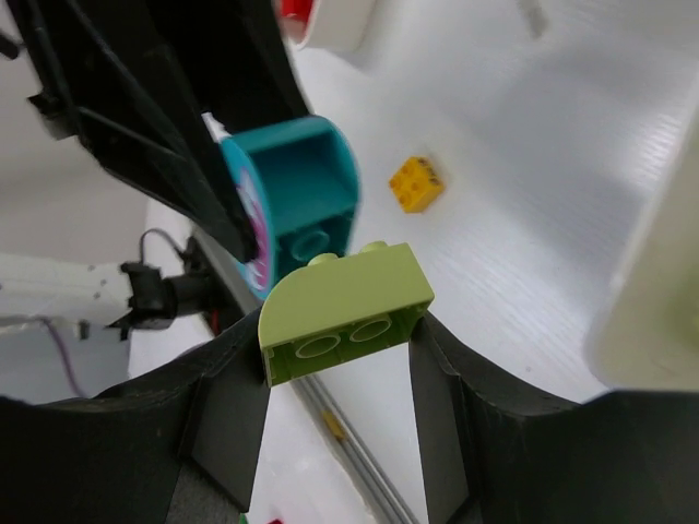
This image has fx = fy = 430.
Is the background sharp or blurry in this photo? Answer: Blurry
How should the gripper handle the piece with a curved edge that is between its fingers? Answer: Hold it firmly by its opposite ends so that it doesn't twist or slip out.
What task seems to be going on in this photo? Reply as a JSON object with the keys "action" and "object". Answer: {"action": "gripping", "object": "toy building brick"}
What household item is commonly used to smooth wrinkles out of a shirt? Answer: A clothes iron
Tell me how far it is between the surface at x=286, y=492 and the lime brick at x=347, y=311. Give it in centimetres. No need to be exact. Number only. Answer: 54
